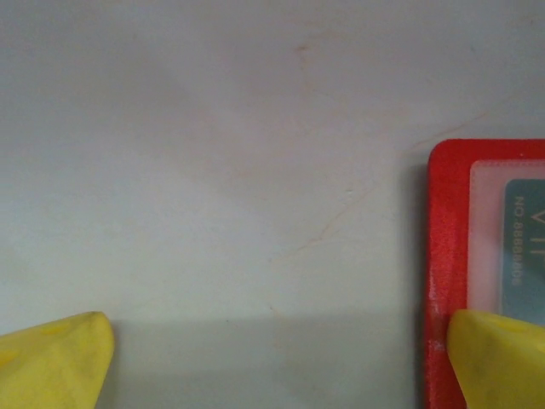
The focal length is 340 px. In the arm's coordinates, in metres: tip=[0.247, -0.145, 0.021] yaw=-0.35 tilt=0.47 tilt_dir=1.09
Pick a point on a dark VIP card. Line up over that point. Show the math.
Dark VIP card: at (523, 279)
Going straight down, the gripper lands at: (276, 320)
Offset right in the picture ≈ 0.070 m
Offset up in the picture ≈ 0.012 m
Picture right, in the arm's axes = (cos(yaw), sin(yaw)) = (cos(-0.35), sin(-0.35)) = (0.939, -0.343)
Picture up, in the arm's axes = (-sin(yaw), cos(yaw)) = (0.343, 0.939)
Move = offset right × picture right + offset up × picture up = 0.070 × (0.939, -0.343) + 0.012 × (0.343, 0.939) = (0.070, -0.013) m
New position = tip + move = (0.247, -0.145) + (0.070, -0.013) = (0.317, -0.158) m
Length of the move = √(0.070² + (-0.013)²) = 0.071 m
Lined up before the move (within 0.02 m)? 0.071 ≥ 0.02, so no
